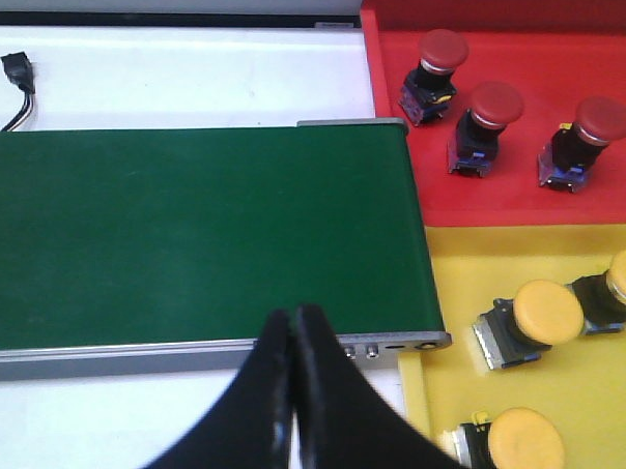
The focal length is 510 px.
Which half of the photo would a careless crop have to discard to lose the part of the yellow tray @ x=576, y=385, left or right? right
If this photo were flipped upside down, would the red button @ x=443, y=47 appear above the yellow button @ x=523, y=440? no
